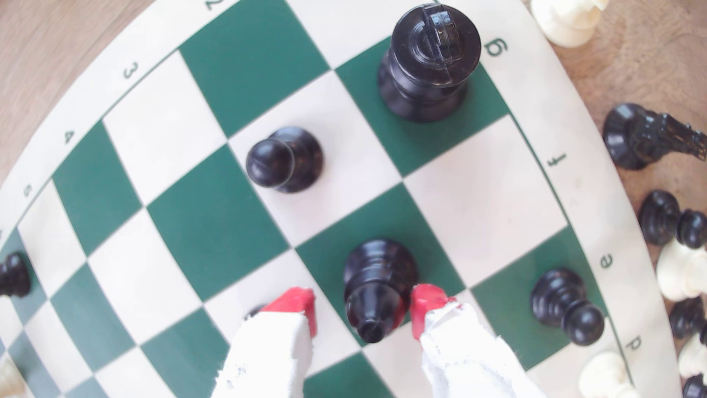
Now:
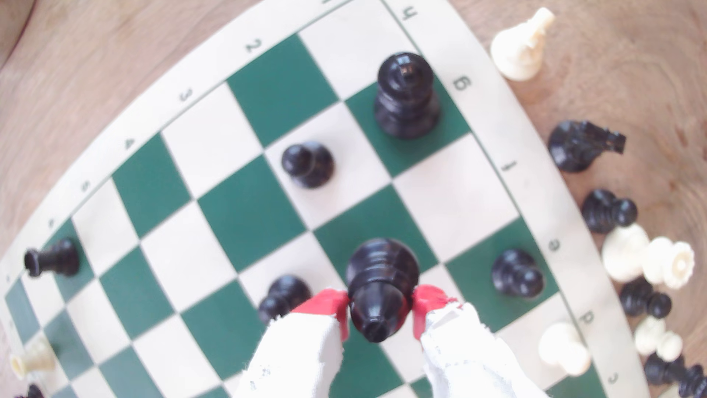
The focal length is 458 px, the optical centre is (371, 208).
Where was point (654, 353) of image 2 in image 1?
[698, 376]
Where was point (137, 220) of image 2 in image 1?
[83, 233]
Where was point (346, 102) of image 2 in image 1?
[338, 71]
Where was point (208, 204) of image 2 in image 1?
[160, 212]
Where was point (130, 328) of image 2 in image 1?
[90, 359]
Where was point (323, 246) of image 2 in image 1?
[310, 268]
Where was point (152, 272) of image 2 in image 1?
[104, 296]
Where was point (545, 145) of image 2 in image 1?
[600, 133]
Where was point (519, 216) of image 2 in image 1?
[568, 225]
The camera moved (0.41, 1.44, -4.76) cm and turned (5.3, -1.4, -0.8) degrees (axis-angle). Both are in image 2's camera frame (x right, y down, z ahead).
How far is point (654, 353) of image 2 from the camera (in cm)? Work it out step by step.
Match in image 1: (698, 376)
Lens distortion: too large to triangulate
Estimated depth ≈ 16.5 cm
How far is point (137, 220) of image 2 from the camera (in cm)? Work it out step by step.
Match in image 1: (83, 233)
Lens distortion: too large to triangulate
Estimated depth ≈ 18.4 cm
